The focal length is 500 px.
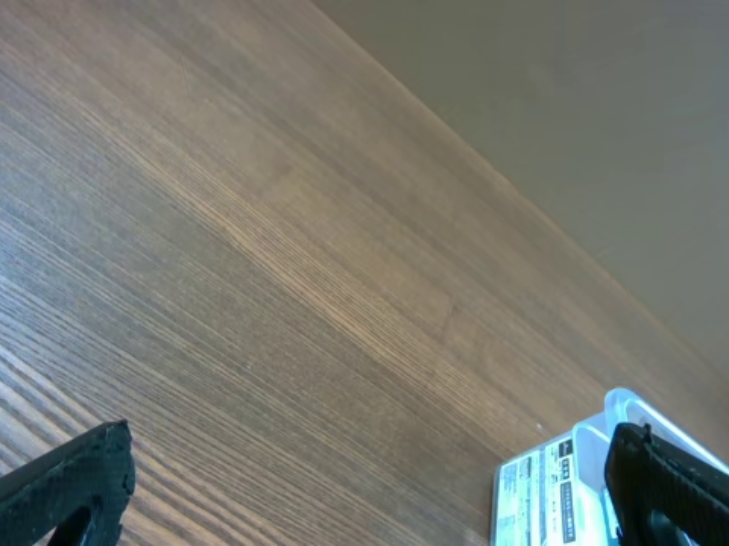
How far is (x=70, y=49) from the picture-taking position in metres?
0.30

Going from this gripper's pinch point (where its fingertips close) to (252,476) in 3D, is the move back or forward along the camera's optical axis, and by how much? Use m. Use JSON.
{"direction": "forward", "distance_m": 0.126}

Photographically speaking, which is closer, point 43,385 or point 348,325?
point 43,385

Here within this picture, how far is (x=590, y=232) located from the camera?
620mm

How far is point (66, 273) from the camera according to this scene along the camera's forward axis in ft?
0.73

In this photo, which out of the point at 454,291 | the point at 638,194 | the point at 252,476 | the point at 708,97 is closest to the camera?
the point at 252,476

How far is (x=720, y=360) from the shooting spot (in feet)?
2.19

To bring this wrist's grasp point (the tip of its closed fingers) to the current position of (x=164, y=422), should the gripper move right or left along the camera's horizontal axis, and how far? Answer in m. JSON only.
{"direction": "left", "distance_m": 0.087}

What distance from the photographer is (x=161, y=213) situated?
0.27 meters

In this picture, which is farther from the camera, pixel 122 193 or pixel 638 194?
pixel 638 194

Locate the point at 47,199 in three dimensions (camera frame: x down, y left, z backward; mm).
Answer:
(-35, 152, -238)

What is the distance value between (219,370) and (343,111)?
0.30 meters

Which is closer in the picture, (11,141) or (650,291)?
(11,141)

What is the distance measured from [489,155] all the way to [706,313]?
0.35 meters

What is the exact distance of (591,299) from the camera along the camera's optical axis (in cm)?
55.9

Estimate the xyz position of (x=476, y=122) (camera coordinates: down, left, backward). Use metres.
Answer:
(-0.180, -0.133, -0.584)

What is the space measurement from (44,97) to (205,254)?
0.401 ft

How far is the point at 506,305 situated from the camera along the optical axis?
1.433 ft

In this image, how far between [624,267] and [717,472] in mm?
632

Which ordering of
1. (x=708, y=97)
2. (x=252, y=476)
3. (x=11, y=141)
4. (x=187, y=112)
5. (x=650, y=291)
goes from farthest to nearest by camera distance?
(x=650, y=291), (x=708, y=97), (x=187, y=112), (x=11, y=141), (x=252, y=476)

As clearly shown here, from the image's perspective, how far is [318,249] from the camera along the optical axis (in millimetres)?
333

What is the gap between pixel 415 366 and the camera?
0.33 metres

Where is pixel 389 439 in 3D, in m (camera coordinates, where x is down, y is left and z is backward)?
(0.094, -0.014, -0.278)

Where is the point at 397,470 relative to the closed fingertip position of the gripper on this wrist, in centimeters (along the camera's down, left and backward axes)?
(7.5, -1.7, -17.3)

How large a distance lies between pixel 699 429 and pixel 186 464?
562 mm

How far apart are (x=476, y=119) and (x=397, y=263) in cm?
29.0

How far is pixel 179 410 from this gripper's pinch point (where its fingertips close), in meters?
0.15
